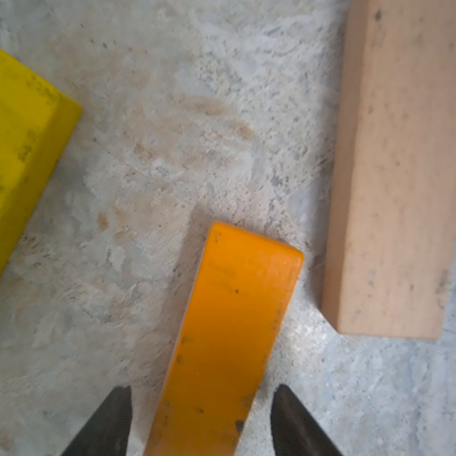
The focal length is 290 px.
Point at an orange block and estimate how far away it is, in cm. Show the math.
Location: (249, 265)
Edge pixels: (174, 347), (263, 374)
Size in the image = √((263 - 174)² + (374 - 347)²) = 93 px
Actual size ≈ 2.7 cm
Distance from the camera = focal length × actual size / size in the image = 290 × 2.7 / 93 = 8.4 cm
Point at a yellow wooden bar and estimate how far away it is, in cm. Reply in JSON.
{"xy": [4, 125], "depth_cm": 7.9}
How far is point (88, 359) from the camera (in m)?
0.100
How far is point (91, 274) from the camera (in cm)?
9.6
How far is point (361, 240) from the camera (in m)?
0.080
